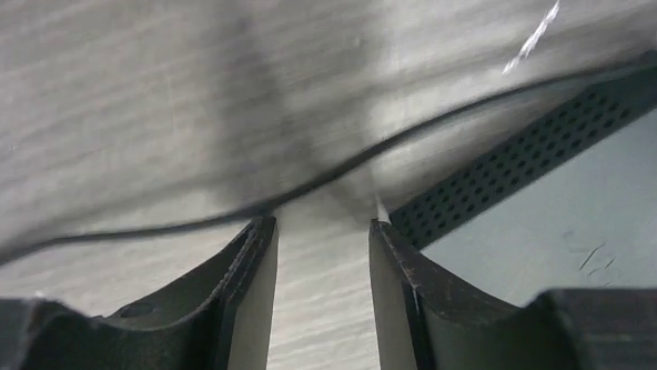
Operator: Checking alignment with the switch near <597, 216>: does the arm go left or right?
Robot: right
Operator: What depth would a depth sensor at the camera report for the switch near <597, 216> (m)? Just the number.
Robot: 0.135
